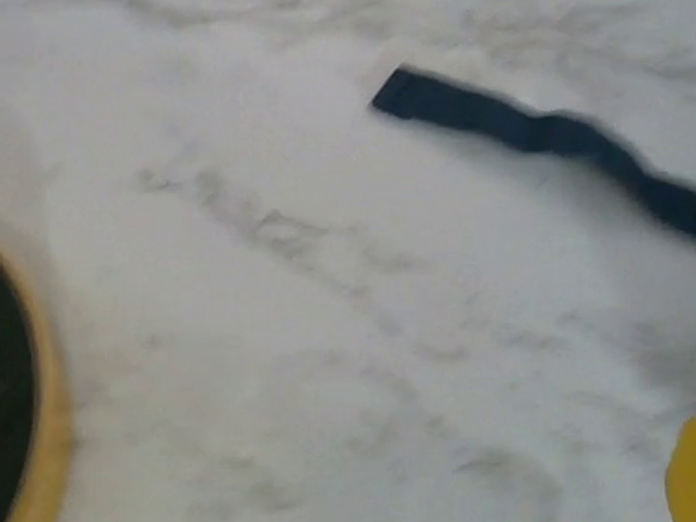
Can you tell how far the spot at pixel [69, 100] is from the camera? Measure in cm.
around 25.5 cm
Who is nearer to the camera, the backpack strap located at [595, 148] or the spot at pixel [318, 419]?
the spot at pixel [318, 419]
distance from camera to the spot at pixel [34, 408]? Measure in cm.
around 16.6 cm
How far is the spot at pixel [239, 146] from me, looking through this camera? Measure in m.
around 0.245 m
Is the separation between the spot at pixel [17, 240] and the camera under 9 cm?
no
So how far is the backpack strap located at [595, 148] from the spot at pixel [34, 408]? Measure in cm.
around 18.7 cm
